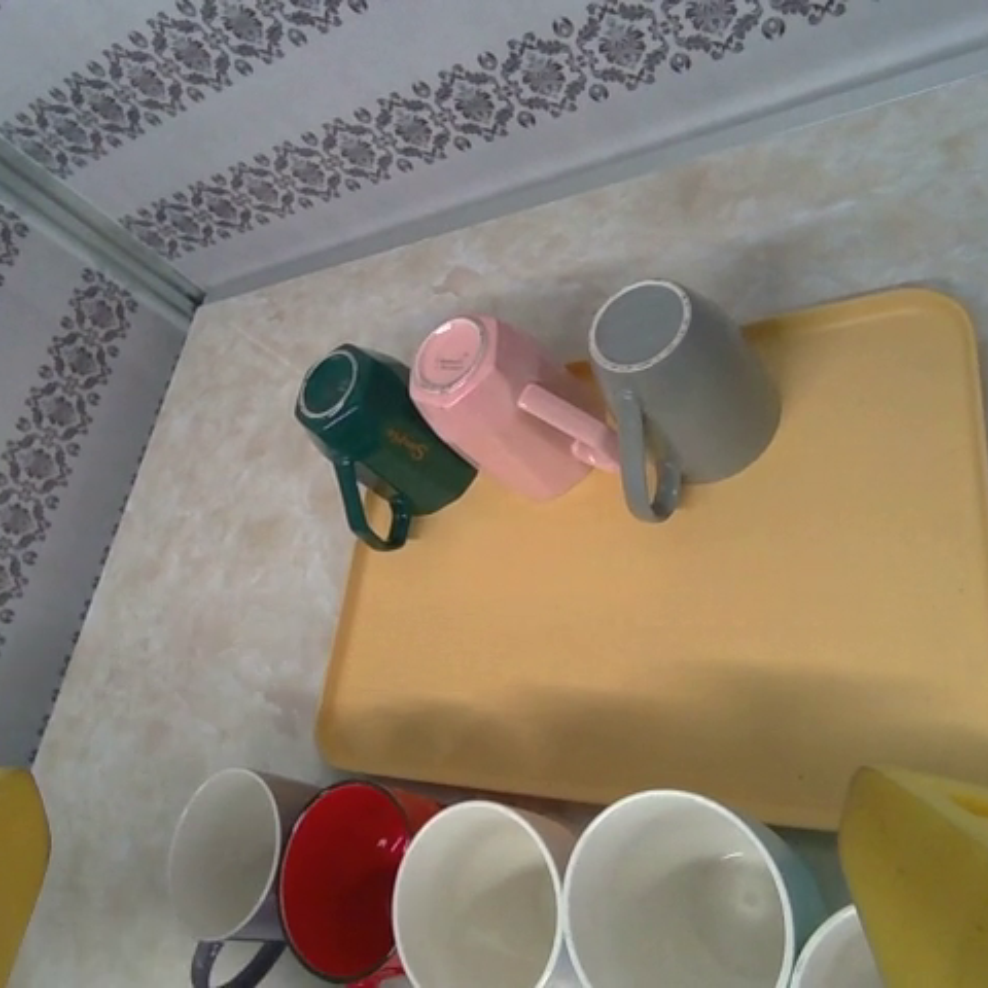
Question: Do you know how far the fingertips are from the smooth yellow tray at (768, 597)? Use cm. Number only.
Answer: 35.1

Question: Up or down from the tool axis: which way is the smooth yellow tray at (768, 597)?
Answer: down

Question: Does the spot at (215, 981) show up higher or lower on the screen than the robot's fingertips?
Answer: lower

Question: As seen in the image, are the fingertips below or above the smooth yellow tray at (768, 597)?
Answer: below

